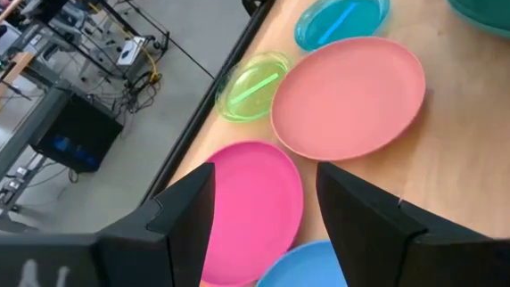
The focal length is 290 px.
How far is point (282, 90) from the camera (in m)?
0.440
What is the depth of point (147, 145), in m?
2.278
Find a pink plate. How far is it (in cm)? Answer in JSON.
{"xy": [349, 95], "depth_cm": 40.0}
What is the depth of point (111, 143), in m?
2.553
